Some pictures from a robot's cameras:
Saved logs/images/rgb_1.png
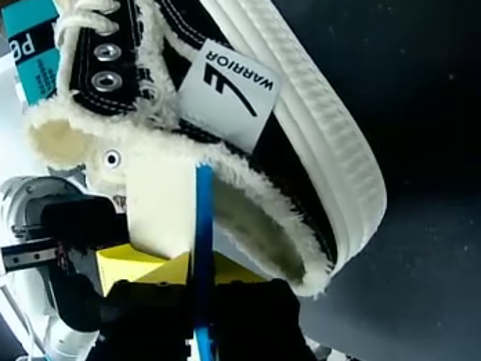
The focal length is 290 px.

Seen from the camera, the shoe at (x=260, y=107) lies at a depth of 4.2 in.
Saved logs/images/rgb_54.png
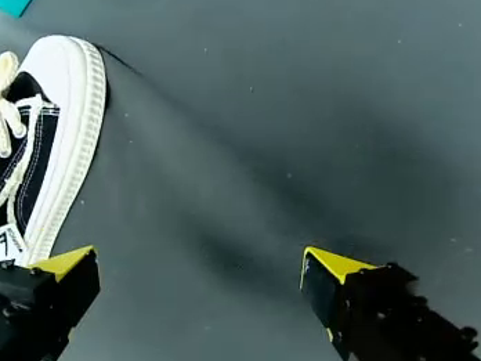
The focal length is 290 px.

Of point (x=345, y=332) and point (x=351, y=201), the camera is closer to point (x=345, y=332).
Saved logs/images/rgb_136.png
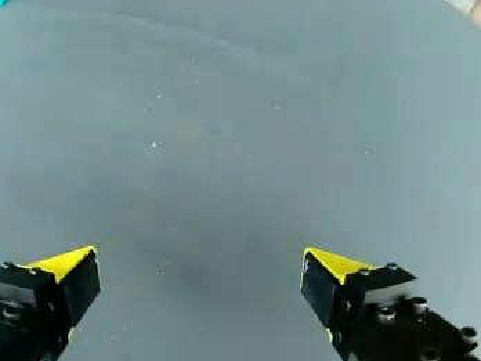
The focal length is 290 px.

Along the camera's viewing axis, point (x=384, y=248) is 9.3 in out.
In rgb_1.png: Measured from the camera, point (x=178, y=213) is 4.6 in away.
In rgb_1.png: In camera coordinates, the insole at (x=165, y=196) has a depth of 4.8 in.
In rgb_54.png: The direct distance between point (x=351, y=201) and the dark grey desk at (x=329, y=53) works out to 3.7 in.
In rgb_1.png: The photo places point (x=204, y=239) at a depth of 3.9 in.
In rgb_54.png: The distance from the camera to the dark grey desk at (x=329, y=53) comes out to 6.7 in.
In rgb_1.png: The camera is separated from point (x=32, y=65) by 12.2 in.
